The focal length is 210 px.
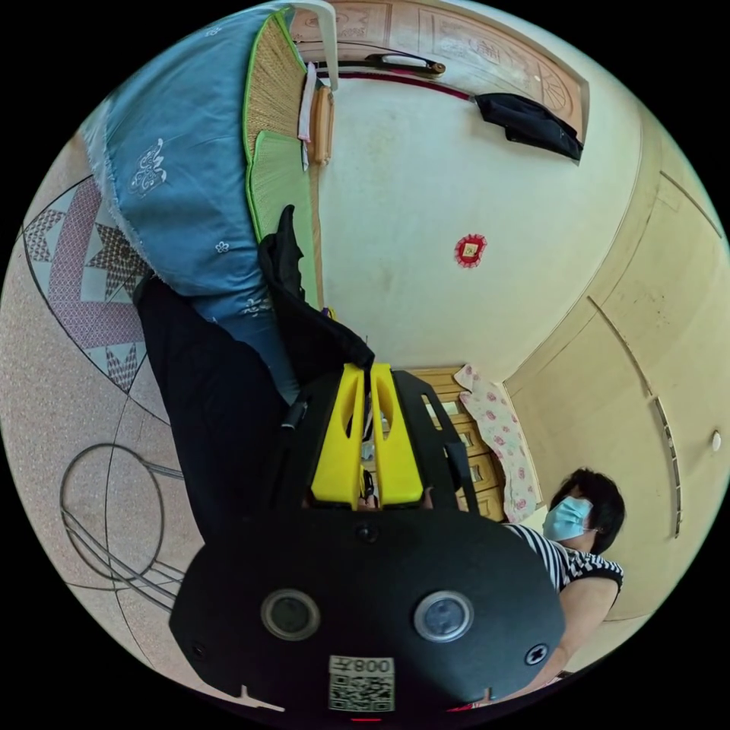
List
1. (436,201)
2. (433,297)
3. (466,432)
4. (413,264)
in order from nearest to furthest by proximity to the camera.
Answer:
(436,201) → (413,264) → (433,297) → (466,432)

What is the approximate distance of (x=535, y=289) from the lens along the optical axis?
65.53 inches

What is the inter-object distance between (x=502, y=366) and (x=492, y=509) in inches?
78.00

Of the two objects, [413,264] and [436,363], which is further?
[436,363]

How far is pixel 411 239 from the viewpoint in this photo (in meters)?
1.286

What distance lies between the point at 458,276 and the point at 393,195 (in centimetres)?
84.3

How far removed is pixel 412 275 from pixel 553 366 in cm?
232.7

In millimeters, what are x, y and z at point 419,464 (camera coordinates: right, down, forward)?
(18, 32, 70)

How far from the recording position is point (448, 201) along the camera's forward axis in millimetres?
1054

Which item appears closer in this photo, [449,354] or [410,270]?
[410,270]

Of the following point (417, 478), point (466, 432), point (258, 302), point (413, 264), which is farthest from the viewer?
point (466, 432)

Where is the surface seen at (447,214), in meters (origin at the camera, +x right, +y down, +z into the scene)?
(0.532, -1.045, 1.137)

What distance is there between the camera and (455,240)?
1.300 meters

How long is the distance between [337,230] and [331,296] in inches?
21.30

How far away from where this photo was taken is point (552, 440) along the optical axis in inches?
84.06

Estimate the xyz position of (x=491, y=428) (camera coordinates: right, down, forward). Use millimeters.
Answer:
(1337, 602, 2034)

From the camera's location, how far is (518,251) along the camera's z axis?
1345 mm

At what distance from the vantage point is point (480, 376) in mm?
2507

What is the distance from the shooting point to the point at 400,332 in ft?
6.712

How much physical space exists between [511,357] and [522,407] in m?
0.813

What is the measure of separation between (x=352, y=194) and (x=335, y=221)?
203 mm

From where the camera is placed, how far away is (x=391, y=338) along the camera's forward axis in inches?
82.47

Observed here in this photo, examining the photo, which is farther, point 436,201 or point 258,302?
point 436,201
